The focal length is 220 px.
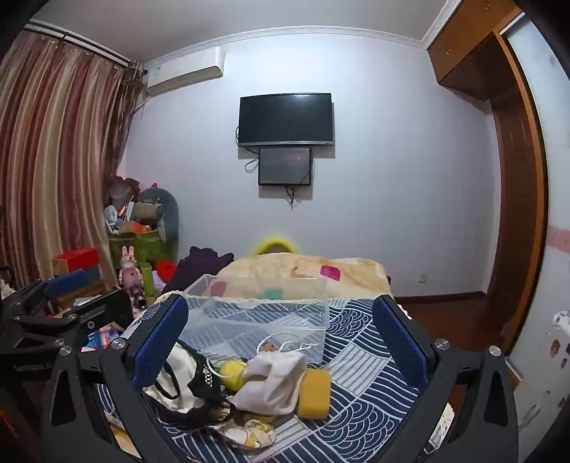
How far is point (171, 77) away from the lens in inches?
59.56

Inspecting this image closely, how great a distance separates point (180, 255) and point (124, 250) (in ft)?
2.978

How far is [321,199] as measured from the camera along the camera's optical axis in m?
1.654

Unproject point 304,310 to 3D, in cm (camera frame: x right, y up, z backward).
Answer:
(5.2, -15.0, -43.4)

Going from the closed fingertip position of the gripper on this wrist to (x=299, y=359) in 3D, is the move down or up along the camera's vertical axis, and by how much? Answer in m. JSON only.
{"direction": "down", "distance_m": 0.100}

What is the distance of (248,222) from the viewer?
1.777 m

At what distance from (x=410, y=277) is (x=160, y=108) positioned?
2866 mm

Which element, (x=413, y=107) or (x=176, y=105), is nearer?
(x=413, y=107)

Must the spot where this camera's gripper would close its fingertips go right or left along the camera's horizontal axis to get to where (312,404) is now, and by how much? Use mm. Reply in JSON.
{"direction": "right", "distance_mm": 36}

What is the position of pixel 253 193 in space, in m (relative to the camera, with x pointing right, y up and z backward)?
(-0.204, 0.347, -1.729)

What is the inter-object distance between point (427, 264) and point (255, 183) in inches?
63.74

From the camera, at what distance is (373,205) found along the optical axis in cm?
159.5

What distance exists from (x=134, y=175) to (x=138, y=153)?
0.757ft

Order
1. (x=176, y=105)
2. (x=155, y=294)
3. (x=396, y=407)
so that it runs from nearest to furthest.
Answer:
1. (x=396, y=407)
2. (x=155, y=294)
3. (x=176, y=105)

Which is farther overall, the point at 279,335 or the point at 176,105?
the point at 176,105

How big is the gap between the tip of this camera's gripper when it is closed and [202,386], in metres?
0.156

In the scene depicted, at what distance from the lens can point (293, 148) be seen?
1.548 metres

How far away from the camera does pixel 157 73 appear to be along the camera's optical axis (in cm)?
152.4

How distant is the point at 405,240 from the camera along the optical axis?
1597 mm

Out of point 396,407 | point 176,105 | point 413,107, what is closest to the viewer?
point 396,407

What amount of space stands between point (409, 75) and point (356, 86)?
0.579m

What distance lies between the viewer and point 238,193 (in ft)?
5.735

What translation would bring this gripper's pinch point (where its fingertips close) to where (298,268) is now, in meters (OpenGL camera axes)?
(0.079, -0.095, -0.776)

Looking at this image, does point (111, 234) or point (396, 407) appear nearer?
point (396, 407)

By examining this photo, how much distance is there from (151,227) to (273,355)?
187.9 cm

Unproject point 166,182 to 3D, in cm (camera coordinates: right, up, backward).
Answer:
(-104.1, 50.2, -182.8)

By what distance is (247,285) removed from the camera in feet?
1.465
